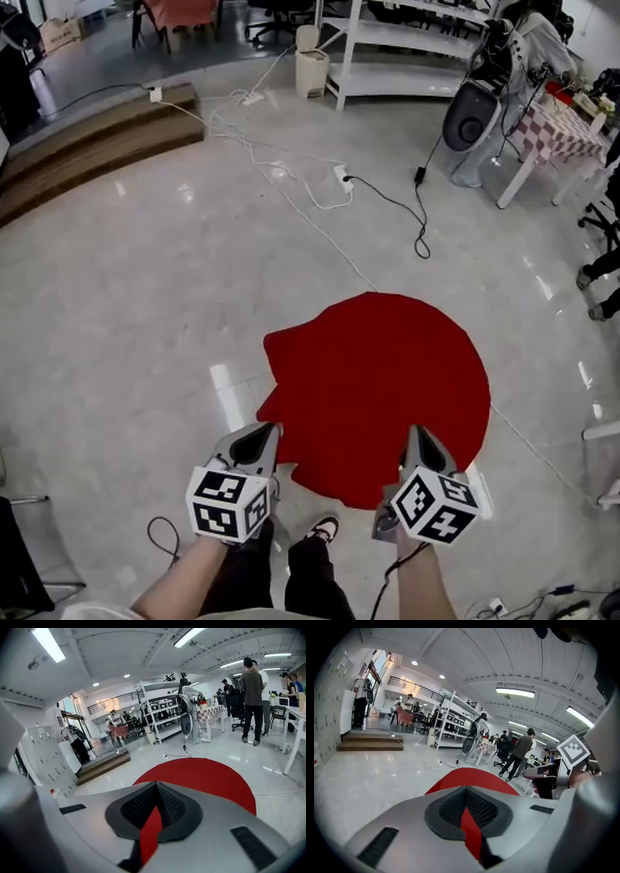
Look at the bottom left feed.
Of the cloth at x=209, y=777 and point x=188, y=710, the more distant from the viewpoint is point x=188, y=710.
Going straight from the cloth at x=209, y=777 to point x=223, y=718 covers 2.22 m.
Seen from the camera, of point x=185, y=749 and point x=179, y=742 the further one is point x=179, y=742.
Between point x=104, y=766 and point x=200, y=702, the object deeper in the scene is point x=104, y=766.
